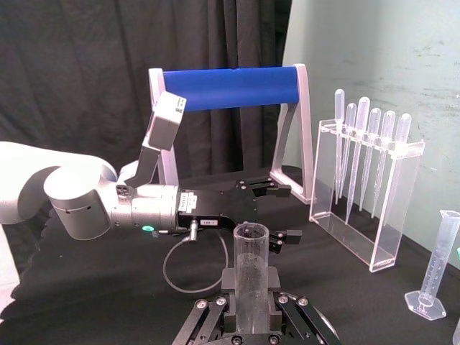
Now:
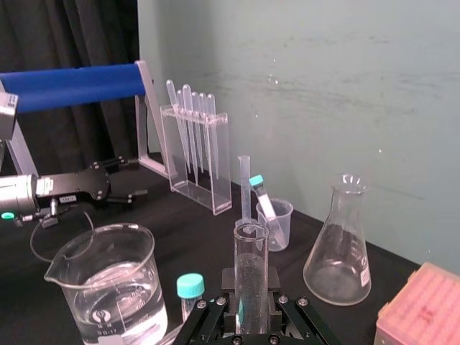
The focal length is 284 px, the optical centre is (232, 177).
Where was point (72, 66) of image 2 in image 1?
[218, 66]
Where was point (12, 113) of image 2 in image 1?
[178, 121]
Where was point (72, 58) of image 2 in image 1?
[221, 60]
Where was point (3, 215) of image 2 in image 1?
[143, 228]
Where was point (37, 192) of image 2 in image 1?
[180, 208]
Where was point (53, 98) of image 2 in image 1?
[206, 100]
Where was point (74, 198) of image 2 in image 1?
[215, 223]
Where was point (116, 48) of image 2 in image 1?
[267, 49]
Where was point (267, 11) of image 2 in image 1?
out of view
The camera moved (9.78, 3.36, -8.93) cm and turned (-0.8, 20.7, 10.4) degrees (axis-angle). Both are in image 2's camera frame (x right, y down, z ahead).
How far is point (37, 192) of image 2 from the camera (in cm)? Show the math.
Match in image 1: (180, 208)
Lens distortion: small
Corrected for the turn = (180, 208) rotated by (0.8, -20.7, -10.4) degrees = (69, 228)
Parallax in y = 228 - 192 = 36 px
Pixels from centre = 228 - 177 = 51 px
Depth = (focal length × move down - pixels from centre × move ahead) / parallax = (284 × 3.36 - 51 × (-8.93)) / 36 = (954.24 - (-455.43)) / 36 = 1409.67 / 36 = 39.2 cm
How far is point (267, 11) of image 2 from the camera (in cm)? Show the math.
Match in image 1: out of view, so can't triangulate
Estimated depth ≈ 76.7 cm
